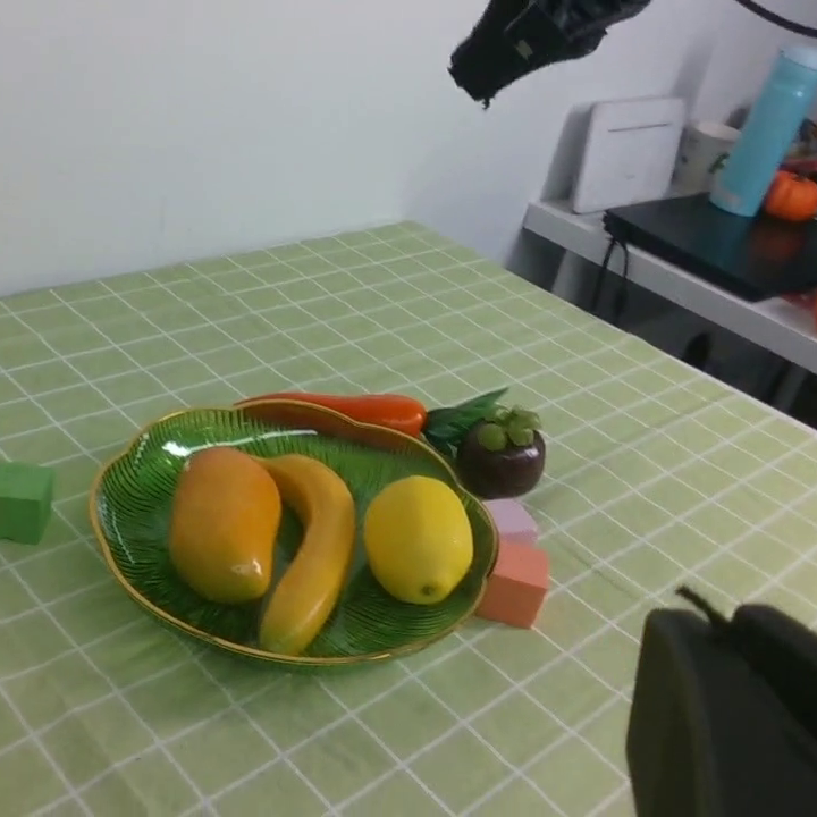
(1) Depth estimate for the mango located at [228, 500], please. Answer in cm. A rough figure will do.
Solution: 60 cm
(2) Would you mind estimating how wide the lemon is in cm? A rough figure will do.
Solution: 6 cm
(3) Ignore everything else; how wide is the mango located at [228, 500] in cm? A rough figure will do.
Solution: 6 cm
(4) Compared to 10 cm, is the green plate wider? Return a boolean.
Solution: True
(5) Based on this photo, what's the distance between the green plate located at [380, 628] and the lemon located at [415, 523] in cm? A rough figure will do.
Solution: 6 cm
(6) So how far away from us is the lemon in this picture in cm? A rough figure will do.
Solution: 59 cm
